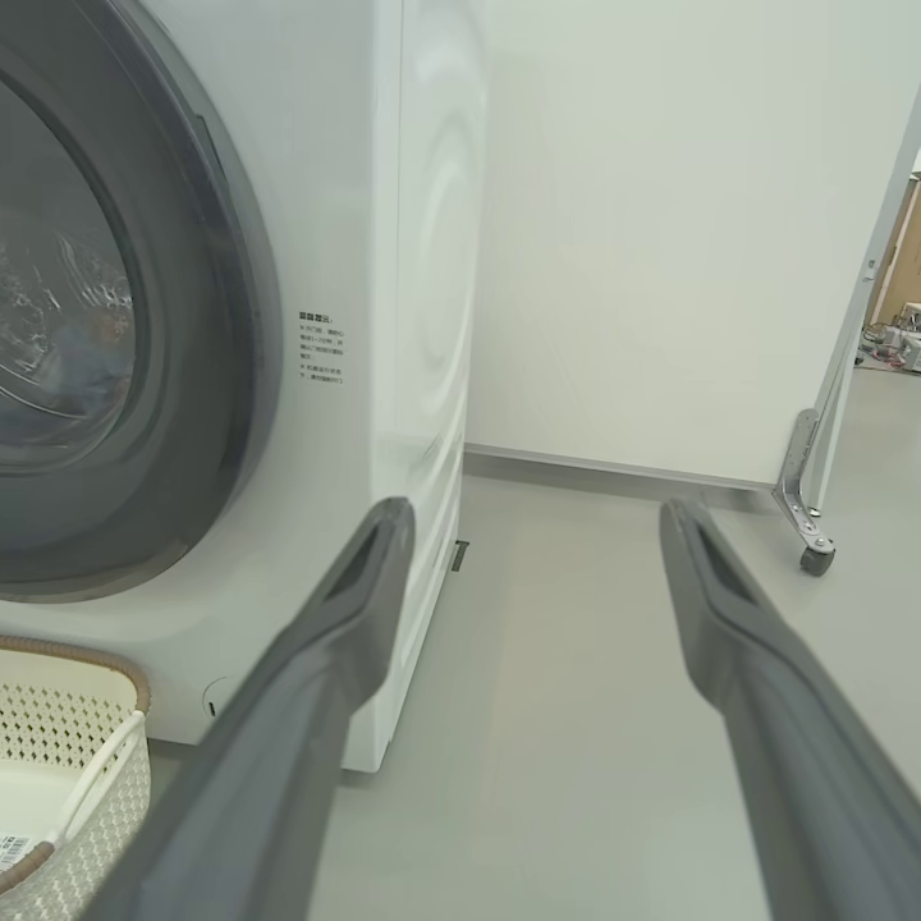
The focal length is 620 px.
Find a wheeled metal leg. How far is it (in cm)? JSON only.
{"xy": [816, 558], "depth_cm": 101.8}
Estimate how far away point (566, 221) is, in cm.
95.2
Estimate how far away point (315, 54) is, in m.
0.323
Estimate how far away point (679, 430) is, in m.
1.106
